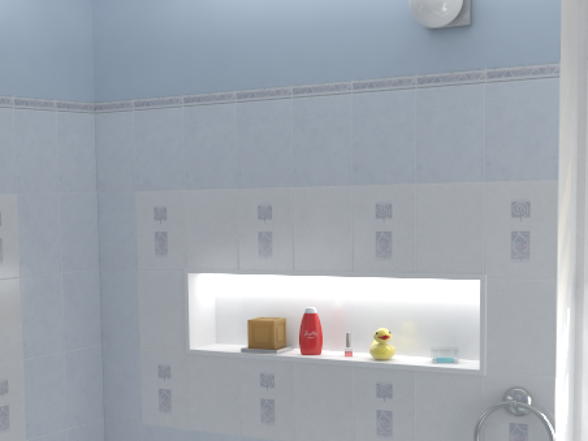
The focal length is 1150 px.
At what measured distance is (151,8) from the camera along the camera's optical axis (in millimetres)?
4793

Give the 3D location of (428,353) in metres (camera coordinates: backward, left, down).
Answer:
(-4.43, -0.51, 0.51)

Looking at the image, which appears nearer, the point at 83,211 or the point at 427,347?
the point at 427,347

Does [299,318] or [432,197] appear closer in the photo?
[432,197]

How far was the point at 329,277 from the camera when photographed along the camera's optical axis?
463 centimetres

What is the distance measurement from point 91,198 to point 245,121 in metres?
0.81

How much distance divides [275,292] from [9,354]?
111 cm

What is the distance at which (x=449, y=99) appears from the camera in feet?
13.7

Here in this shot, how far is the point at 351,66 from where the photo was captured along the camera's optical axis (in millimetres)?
4350

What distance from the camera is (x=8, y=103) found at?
14.7ft

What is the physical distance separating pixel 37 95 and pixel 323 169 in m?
1.21

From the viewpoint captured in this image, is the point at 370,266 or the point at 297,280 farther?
the point at 297,280

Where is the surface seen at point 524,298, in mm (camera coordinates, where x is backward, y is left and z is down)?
(-4049, -784, 271)

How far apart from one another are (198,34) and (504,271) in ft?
5.11

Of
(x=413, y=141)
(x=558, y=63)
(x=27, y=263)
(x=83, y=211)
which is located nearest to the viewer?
(x=558, y=63)

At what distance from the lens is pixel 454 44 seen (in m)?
4.15

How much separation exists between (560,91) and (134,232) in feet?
6.04

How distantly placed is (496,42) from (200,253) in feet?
4.68

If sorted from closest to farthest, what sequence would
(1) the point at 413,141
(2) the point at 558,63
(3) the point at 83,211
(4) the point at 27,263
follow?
(2) the point at 558,63, (1) the point at 413,141, (4) the point at 27,263, (3) the point at 83,211

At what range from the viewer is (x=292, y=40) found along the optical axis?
4.47m

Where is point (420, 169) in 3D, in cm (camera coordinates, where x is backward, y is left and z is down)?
(-423, -45, -18)

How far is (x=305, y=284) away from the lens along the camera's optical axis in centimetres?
469

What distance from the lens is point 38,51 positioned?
465 cm
